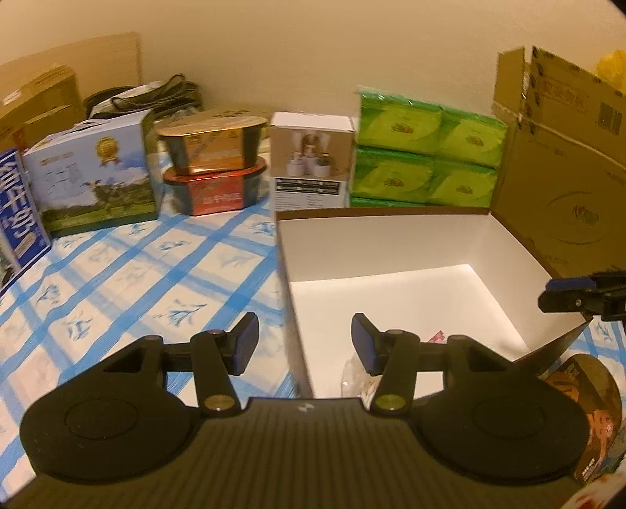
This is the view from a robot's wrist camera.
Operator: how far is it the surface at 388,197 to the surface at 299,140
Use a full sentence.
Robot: The straight-line distance between the surface at 388,197 and the surface at 299,140 is 0.172 m.
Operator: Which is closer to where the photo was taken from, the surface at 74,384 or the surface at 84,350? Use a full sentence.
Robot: Looking at the surface at 74,384 and the surface at 84,350, the camera sits closer to the surface at 74,384.
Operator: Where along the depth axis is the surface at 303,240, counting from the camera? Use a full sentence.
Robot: Seen from the camera, the surface at 303,240 lies at a depth of 0.375 m.
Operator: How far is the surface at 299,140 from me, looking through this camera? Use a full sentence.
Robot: The surface at 299,140 is at a depth of 0.450 m.
